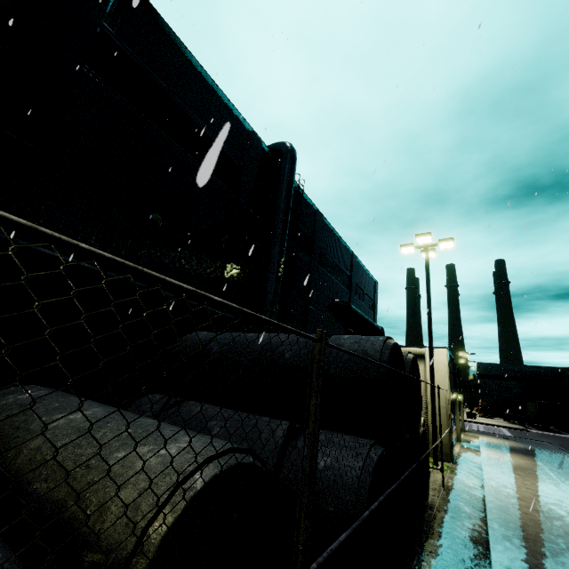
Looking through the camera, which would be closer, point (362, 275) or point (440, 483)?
point (440, 483)

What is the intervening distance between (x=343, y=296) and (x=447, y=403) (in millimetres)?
13035

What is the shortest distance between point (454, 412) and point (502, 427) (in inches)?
1081

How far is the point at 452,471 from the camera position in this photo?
10.8 metres

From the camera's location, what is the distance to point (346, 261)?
26.6m

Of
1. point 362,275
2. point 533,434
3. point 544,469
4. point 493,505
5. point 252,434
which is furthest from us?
point 533,434

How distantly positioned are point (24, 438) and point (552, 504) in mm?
12840

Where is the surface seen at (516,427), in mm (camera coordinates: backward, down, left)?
(-38156, 19138, -31062)

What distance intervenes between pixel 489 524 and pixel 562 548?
3.90 feet

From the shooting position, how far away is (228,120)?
1395 cm

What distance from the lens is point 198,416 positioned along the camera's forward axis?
5.64 metres

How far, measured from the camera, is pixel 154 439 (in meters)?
3.04

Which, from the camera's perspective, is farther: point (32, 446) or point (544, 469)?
point (544, 469)

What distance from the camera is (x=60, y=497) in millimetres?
2643

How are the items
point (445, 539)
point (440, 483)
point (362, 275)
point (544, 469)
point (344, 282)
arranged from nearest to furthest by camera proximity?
1. point (445, 539)
2. point (440, 483)
3. point (544, 469)
4. point (344, 282)
5. point (362, 275)

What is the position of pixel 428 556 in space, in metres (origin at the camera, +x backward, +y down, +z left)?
(-5.10, 4.87, -2.59)

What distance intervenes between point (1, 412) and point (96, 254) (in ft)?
18.3

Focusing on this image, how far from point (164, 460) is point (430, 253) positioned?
15592mm

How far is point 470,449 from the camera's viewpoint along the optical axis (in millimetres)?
17344

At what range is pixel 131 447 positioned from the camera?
2.96 metres

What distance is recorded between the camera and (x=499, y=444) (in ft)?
63.1

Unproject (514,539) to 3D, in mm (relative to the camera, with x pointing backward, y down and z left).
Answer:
(-5820, 5211, -4702)
